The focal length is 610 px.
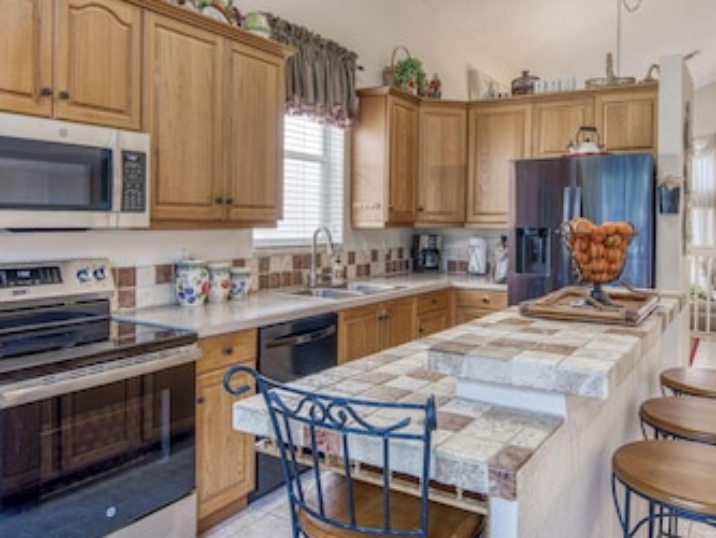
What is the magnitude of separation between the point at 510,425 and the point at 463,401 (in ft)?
0.56

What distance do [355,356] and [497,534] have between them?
2293 mm

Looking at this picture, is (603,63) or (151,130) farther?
(603,63)

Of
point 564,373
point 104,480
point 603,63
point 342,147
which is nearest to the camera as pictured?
point 564,373

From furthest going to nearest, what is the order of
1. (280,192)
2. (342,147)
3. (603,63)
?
(603,63) → (342,147) → (280,192)

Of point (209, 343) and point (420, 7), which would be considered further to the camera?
point (420, 7)

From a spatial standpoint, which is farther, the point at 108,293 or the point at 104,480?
the point at 108,293

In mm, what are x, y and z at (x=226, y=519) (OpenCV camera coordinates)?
(-575, 1093, 2815)

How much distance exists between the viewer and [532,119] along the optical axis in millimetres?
4458

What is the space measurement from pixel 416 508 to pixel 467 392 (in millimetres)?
283

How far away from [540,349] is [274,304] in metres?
1.90

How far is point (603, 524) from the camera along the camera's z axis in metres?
1.81

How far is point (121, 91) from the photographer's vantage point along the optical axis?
7.94ft

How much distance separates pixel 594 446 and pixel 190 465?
1.56 m

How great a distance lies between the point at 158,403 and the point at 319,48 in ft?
7.95

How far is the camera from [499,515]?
1188mm

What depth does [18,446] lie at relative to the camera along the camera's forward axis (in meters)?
1.89

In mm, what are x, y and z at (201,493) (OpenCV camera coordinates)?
(-639, 908, 2604)

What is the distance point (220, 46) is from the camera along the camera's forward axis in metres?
2.83

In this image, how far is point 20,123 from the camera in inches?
81.6

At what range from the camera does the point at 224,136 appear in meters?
2.91

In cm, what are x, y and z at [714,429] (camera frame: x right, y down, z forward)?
(112, 49, 191)

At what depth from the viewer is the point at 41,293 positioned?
2.42 metres
